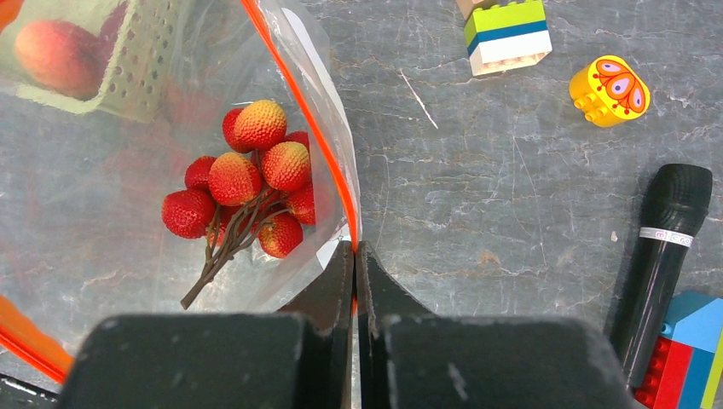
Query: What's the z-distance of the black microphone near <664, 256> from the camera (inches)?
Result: about 12.5 in
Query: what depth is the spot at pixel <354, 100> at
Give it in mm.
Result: about 360 mm
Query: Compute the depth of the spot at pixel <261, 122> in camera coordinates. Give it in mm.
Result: about 271 mm
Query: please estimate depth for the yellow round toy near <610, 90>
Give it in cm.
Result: about 32.6 cm
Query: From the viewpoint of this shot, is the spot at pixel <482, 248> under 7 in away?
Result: no
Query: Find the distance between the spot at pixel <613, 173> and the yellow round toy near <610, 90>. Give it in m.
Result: about 0.080 m
